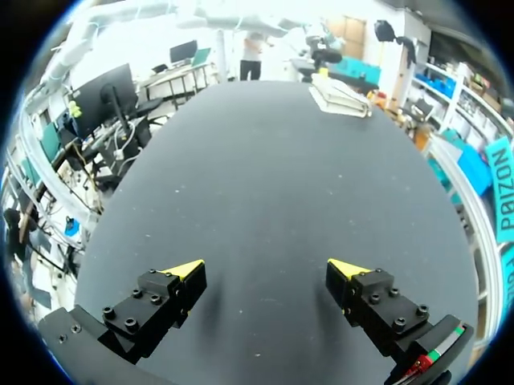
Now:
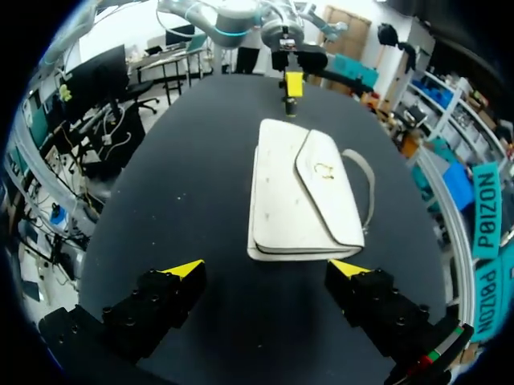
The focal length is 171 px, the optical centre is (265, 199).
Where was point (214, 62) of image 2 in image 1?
[220, 75]
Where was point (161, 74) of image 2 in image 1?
[168, 90]
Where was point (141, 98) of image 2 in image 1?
[152, 115]
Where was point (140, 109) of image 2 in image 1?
[151, 126]
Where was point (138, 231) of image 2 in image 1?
[134, 230]
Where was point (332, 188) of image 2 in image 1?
moved
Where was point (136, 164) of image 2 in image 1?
[138, 169]
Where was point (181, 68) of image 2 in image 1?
[188, 84]
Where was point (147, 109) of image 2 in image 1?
[158, 126]
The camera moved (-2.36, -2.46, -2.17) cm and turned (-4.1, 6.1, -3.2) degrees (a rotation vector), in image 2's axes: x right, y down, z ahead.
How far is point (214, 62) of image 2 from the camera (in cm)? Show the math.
Same point in image 1: (220, 75)
Lens distortion: too large to triangulate
Estimated depth: about 144.7 cm
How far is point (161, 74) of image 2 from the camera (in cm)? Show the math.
Same point in image 1: (168, 90)
Lens distortion: too large to triangulate
Estimated depth: about 221.7 cm
